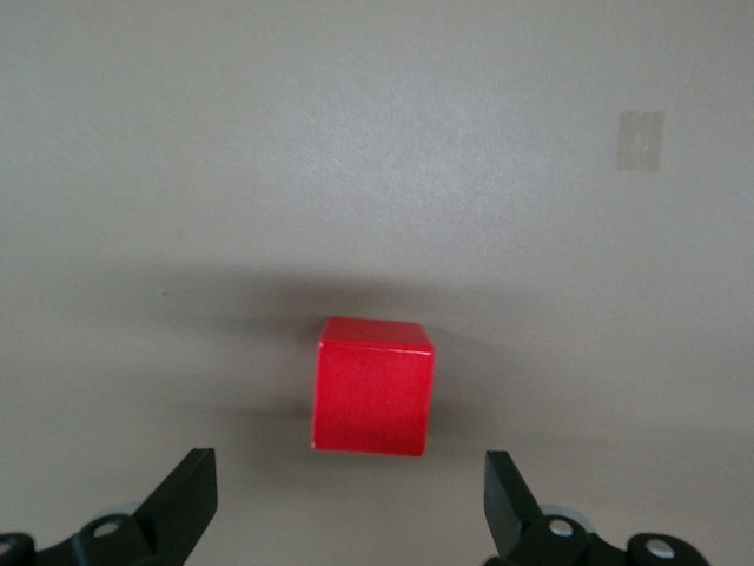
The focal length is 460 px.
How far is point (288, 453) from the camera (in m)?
0.238
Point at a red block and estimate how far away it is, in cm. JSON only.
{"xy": [374, 386], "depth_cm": 18.6}
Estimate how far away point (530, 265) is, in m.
0.230
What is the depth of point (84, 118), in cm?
21.3
